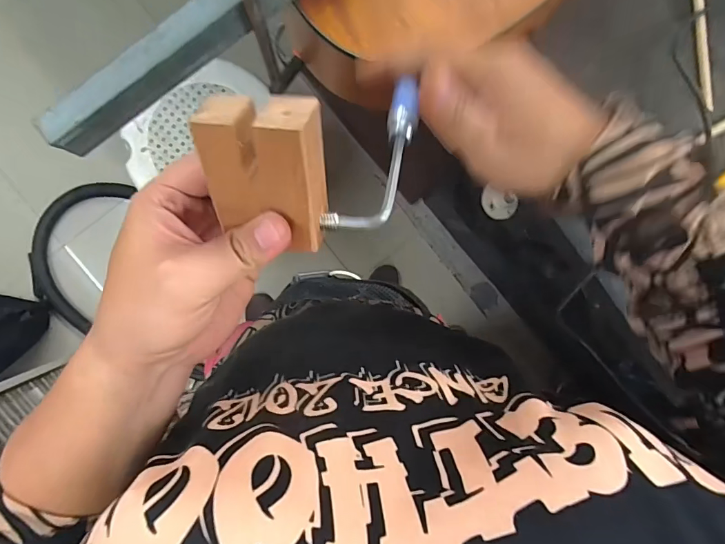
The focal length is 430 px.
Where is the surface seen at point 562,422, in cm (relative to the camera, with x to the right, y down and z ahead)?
(9.2, 7.0, 20.1)

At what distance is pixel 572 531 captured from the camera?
0.150 metres

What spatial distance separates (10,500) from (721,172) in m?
0.806

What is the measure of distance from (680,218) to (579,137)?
6.9 centimetres

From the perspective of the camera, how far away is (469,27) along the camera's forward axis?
0.422m

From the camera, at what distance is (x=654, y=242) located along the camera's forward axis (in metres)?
0.251

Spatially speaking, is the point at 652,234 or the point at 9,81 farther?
the point at 9,81

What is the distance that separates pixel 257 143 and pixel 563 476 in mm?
181

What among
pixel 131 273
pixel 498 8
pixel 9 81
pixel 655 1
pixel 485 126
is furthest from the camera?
pixel 9 81

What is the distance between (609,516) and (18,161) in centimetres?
150.7

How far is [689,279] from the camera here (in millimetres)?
256

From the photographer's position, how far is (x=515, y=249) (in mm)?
988

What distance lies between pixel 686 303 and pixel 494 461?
6.56 inches

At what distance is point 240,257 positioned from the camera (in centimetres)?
19.9

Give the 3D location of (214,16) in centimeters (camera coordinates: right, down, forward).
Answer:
(-12.5, -21.3, 35.9)

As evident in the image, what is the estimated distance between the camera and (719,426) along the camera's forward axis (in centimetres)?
27.5

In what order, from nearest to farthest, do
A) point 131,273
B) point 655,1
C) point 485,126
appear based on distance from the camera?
point 131,273 < point 485,126 < point 655,1

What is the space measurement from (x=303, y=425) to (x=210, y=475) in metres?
0.052

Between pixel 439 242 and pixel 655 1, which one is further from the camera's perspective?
pixel 439 242

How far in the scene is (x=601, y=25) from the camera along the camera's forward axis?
558 millimetres

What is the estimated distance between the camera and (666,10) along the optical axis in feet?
1.855

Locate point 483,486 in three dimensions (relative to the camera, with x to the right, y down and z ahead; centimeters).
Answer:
(4.9, 8.8, 17.5)

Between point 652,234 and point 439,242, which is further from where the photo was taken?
point 439,242
